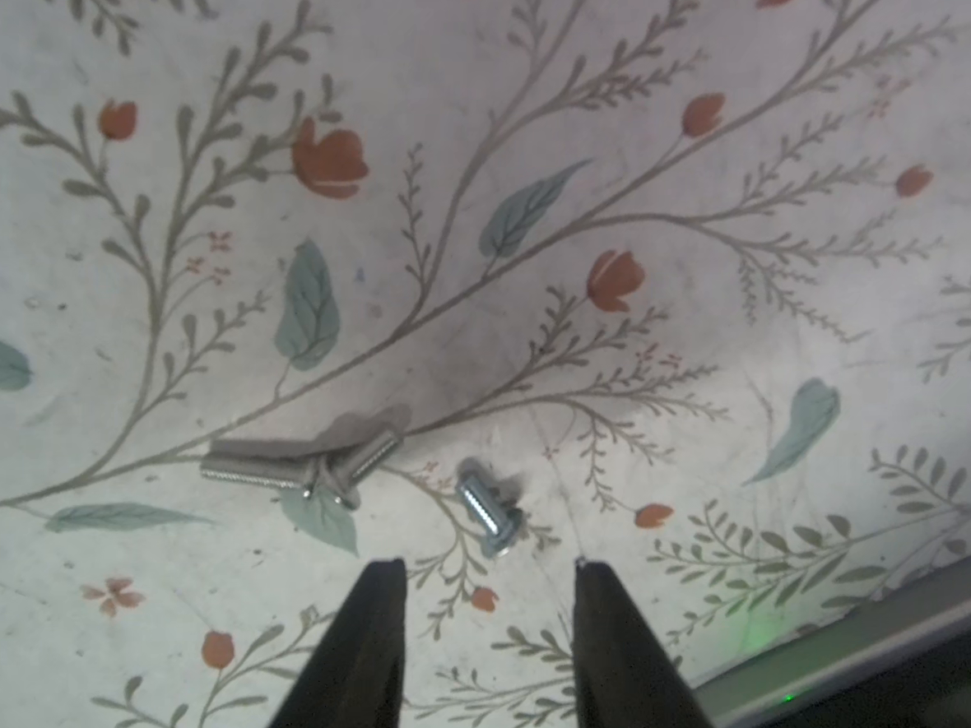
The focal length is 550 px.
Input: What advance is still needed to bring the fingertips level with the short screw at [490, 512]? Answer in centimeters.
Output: 2.1 cm.
